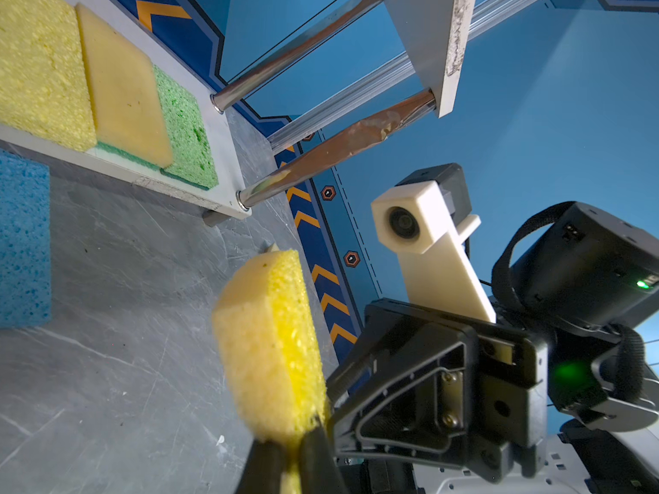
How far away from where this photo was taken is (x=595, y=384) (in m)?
0.214

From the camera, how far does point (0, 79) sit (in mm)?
138

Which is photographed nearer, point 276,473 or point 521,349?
point 276,473

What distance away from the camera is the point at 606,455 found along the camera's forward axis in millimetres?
382

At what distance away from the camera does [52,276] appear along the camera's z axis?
7.84 inches

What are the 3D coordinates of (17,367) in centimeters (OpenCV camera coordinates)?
(-20.5, 7.5, 16.4)

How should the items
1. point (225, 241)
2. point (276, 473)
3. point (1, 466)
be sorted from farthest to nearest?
point (225, 241) > point (1, 466) > point (276, 473)

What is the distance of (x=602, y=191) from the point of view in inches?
27.49

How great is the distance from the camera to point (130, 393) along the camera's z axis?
0.749 ft

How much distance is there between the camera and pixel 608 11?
72.2cm

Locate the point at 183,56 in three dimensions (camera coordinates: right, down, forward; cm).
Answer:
(-29.9, -36.3, 54.9)

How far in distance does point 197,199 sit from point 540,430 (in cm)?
32.6

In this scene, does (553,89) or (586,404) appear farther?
(553,89)

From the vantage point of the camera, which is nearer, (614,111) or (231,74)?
(231,74)

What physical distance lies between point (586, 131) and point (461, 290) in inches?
30.17

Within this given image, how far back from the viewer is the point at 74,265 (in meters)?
0.216

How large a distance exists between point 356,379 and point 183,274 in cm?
26.3

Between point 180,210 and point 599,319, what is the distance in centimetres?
40.6

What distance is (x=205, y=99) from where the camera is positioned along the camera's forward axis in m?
0.401

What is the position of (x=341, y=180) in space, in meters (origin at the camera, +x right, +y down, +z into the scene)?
(0.028, -0.184, 0.863)

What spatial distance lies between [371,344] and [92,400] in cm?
21.4

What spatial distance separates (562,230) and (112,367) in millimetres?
339

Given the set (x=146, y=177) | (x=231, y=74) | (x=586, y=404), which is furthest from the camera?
(x=231, y=74)
